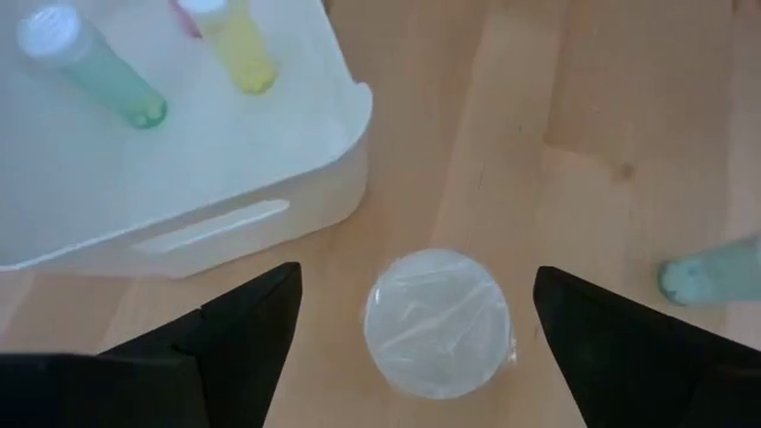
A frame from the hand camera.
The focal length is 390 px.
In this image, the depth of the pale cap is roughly 11.8cm.
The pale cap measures 4.5cm across.
